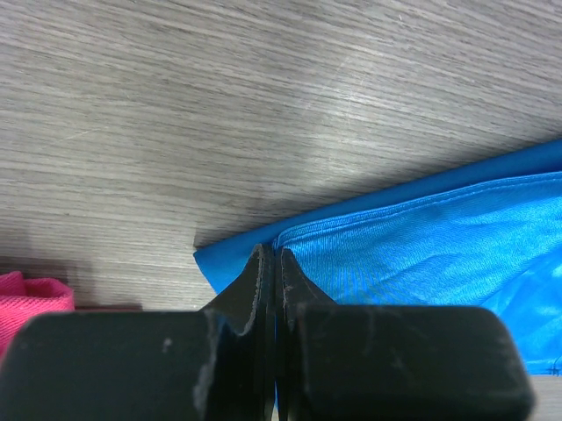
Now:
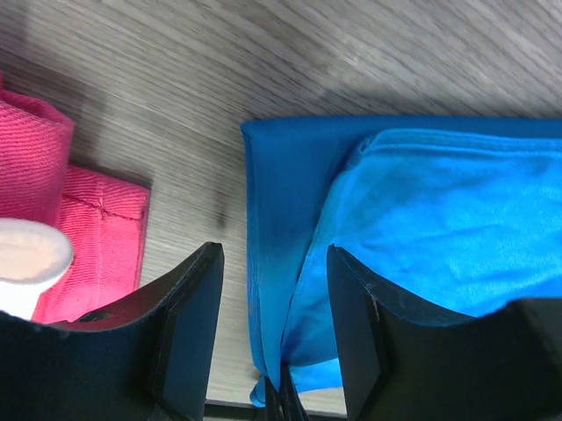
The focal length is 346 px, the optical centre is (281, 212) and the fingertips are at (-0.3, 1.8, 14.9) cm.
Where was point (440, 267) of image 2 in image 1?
[409, 299]
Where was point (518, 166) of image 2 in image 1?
[415, 217]
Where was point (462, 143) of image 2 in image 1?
[351, 220]
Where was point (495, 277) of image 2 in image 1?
[460, 291]
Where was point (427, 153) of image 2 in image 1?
[330, 233]
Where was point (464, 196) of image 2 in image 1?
[387, 246]
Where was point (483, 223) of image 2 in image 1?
[422, 258]
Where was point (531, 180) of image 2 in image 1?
[438, 220]
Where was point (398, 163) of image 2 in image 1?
[313, 245]
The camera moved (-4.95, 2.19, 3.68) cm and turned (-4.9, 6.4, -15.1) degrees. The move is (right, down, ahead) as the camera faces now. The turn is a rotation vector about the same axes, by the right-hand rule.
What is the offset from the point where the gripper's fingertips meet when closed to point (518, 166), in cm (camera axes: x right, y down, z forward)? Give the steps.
Match in image 1: (415, 217)
Lens distortion: small
With the camera's turn undone = (415, 217) rotated by (4.9, -6.4, 15.1) degrees = (371, 217)
Parallax in x = 371 - 518 = -147 px
Pixels from centre = 371 - 281 = 90 px
Depth = (focal length * move right - pixels from centre * move ahead) / parallax = (346 * (-4.95) - 90 * 3.68) / (-147) = (-1712.7 - 331.2) / (-147) = -2043.9 / (-147) = 13.9 cm
Right of the camera = (x - centre x) * depth / focal length = (518 - 281) * 13.9 / 346 = 9.5 cm
Down from the camera = (y - centre y) * depth / focal length = (166 - 212) * 13.9 / 346 = -1.8 cm
From the fingertips = (right, down, depth) - fingertips = (9.5, -1.8, 13.9) - (-0.3, 1.8, 14.9) = (9.8, -3.6, -1.0) cm
Is that point where the fingertips would close? no
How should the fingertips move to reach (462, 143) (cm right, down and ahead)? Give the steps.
Match in image 1: (351, 220)
Lens distortion: small
With the camera's turn undone = (351, 220) rotated by (4.9, -6.4, 15.1) degrees = (311, 203)
Parallax in x = 311 - 462 = -151 px
Pixels from centre = 311 - 281 = 30 px
Depth = (focal length * move right - pixels from centre * move ahead) / parallax = (346 * (-4.95) - 30 * 3.68) / (-151) = (-1712.7 - 110.4) / (-151) = -1823.1 / (-151) = 12.1 cm
Right of the camera = (x - centre x) * depth / focal length = (462 - 281) * 12.1 / 346 = 6.3 cm
Down from the camera = (y - centre y) * depth / focal length = (143 - 212) * 12.1 / 346 = -2.4 cm
From the fingertips = (right, down, depth) - fingertips = (6.3, -2.4, 12.1) - (-0.3, 1.8, 14.9) = (6.6, -4.2, -2.8) cm
Is that point where the fingertips would close? no
